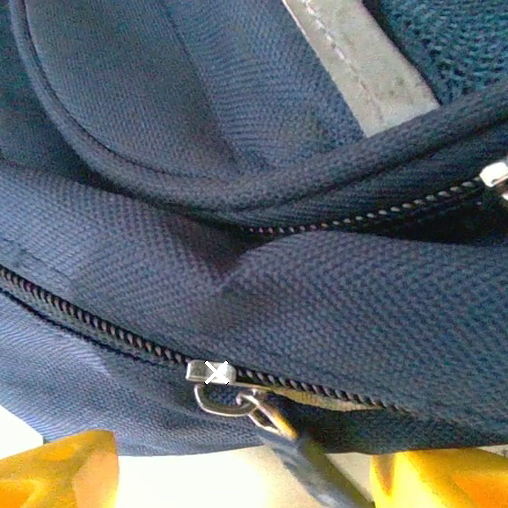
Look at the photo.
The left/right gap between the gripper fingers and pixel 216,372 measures 0.5 centimetres left.
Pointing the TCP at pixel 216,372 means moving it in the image up.
